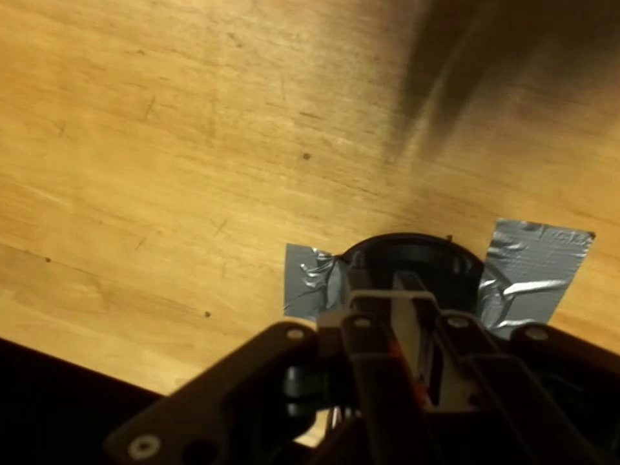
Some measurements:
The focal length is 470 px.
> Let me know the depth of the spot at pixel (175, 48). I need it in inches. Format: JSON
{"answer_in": 9.4}
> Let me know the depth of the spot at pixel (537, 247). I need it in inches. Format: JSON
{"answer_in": 10.6}
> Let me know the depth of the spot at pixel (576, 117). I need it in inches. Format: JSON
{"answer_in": 8.6}
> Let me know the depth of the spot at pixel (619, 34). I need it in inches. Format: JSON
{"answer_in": 7.6}
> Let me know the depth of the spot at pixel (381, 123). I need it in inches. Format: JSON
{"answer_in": 9.5}
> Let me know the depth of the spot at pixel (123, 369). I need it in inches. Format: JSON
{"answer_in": 18.7}
